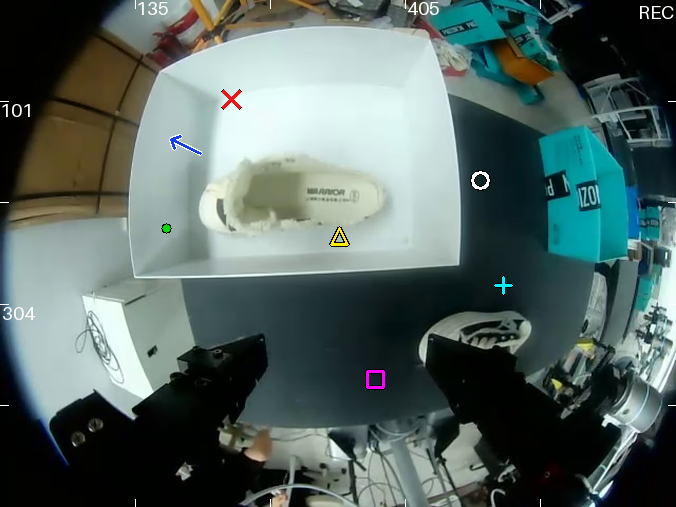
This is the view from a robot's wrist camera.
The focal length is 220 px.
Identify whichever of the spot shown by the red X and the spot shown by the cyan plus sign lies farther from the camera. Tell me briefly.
The spot shown by the cyan plus sign.
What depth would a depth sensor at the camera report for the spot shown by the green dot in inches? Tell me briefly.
The camera is 10 inches from the spot shown by the green dot.
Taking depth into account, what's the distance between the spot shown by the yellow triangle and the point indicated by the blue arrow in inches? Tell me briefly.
approx 12 inches
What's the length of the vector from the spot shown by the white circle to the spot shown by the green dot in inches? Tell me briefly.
My estimate is 21 inches.
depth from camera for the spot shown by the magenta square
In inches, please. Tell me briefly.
Approximately 14 inches.
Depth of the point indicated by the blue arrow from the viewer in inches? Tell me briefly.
Its depth is about 9 inches.
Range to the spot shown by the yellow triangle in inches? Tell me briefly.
The depth is 13 inches.
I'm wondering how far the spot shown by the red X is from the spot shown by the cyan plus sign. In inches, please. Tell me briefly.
About 25 inches.
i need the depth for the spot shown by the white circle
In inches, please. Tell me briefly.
About 14 inches.
